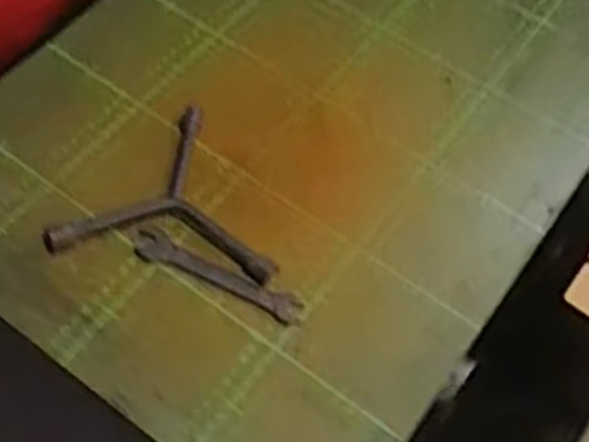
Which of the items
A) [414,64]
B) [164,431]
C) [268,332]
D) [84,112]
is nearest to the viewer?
[164,431]

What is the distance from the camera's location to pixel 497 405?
1.182 m

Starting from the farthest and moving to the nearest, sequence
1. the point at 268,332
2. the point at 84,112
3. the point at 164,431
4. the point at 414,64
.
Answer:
1. the point at 414,64
2. the point at 84,112
3. the point at 268,332
4. the point at 164,431

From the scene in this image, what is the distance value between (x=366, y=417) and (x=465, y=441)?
2.161ft

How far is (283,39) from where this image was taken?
752 mm

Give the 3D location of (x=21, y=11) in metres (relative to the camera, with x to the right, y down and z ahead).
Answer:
(-0.249, -0.192, 0.795)

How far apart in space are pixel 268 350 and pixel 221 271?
65mm

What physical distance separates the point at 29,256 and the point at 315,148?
0.233m

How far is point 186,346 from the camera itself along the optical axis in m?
0.581

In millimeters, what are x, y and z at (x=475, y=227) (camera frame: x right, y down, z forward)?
(130, 4, 678)

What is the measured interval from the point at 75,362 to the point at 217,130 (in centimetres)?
21.8

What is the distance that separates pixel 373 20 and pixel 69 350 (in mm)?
392

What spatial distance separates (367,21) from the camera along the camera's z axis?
2.544 ft

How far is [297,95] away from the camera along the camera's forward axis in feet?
2.348

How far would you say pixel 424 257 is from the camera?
65.7cm

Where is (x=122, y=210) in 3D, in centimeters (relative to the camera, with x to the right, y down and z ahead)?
(-12.3, -0.7, 63.0)

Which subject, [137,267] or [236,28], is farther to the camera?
[236,28]

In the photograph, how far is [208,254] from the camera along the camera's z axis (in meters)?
0.629

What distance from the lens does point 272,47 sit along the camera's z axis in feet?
2.443

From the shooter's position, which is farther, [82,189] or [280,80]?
[280,80]

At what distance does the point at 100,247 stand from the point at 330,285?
0.528 ft

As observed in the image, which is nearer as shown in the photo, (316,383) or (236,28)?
(316,383)

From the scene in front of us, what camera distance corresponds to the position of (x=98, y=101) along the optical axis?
2.214 feet
